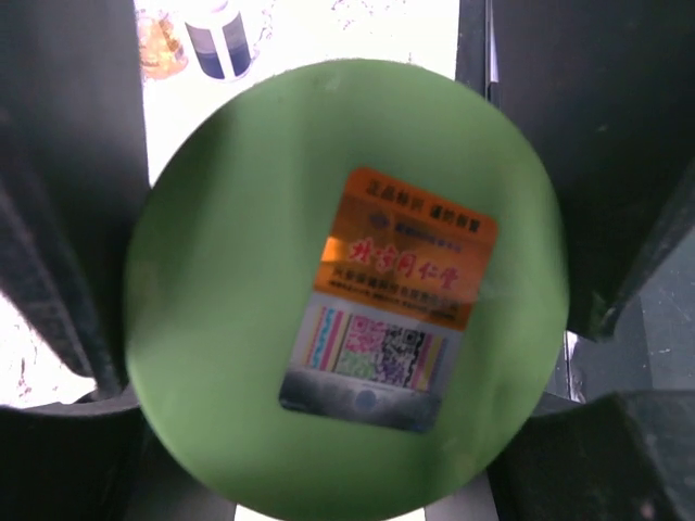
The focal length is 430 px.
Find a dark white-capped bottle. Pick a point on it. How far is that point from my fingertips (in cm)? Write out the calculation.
Where the fingertips would meet: at (332, 319), depth ~ 14.9 cm
Dark white-capped bottle: at (213, 22), depth ~ 35.9 cm
Forward = object depth - fingertip depth = 35.9 - 14.9 = 21.0 cm
Right of the fingertips ~ -11.1 cm
Down from the fingertips ~ -22.6 cm
Straight-line distance = sqrt(forward**2 + right**2 + down**2) = sqrt(21.0**2 + (-11.1)**2 + (-22.6)**2) = 32.8 cm
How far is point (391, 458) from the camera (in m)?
0.058
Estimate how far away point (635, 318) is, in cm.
33.4
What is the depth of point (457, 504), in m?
0.077
